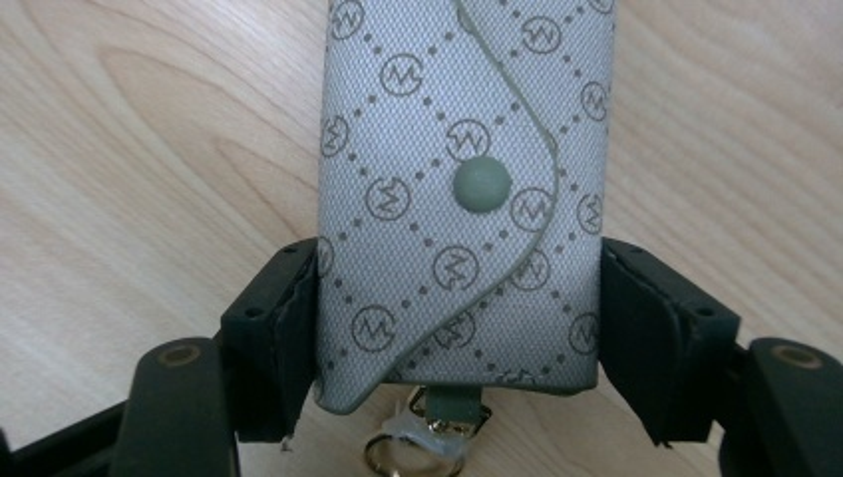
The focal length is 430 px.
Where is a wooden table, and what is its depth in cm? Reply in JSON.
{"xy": [150, 150], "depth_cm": 12.0}
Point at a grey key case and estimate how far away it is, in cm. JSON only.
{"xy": [462, 199], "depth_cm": 7.7}
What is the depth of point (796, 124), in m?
0.135
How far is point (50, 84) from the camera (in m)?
0.117
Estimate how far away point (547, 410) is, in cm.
13.0
